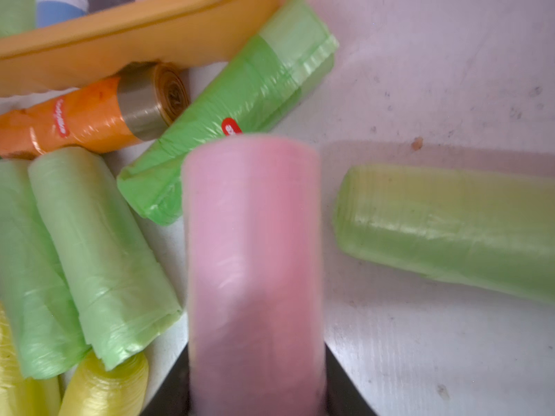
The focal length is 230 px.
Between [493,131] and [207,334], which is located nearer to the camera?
[207,334]

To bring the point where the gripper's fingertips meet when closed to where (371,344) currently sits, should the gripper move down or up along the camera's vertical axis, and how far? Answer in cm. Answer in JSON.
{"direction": "down", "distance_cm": 3.0}

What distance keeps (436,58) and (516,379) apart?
0.179 meters

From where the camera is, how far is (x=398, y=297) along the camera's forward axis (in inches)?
6.04

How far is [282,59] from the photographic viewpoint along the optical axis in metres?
0.129

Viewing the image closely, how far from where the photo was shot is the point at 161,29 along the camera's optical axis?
120 mm

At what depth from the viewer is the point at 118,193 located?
166 mm

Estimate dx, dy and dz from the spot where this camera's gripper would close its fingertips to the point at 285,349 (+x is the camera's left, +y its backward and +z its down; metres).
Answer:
(-0.011, 0.026, -0.012)

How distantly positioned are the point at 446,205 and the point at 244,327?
4.09 inches

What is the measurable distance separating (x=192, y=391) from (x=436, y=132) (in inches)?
7.01

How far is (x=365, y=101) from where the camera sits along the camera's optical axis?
0.162 metres

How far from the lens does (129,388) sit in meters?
0.145

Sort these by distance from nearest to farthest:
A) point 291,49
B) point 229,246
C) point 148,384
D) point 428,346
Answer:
1. point 229,246
2. point 291,49
3. point 428,346
4. point 148,384

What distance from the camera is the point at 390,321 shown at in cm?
15.3

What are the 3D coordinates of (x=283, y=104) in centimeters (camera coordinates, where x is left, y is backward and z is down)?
(-0.3, -13.9, -5.7)

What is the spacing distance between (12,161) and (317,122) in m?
0.219

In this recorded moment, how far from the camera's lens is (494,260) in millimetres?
112

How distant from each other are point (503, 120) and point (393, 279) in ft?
0.353

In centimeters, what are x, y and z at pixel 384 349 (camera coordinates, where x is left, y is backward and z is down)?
(-6.6, -15.3, 8.2)

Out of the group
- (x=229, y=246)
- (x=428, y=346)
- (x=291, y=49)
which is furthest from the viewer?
(x=428, y=346)

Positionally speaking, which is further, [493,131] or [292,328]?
[493,131]

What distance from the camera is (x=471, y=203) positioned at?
113mm

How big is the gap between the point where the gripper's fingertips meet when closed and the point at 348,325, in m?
0.085

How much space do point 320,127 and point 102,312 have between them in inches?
6.96

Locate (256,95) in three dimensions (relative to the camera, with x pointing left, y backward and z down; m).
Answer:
(0.013, -0.133, -0.060)

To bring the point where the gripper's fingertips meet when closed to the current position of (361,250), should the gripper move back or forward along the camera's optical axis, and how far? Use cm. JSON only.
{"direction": "forward", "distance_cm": 2.8}

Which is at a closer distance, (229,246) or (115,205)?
(229,246)
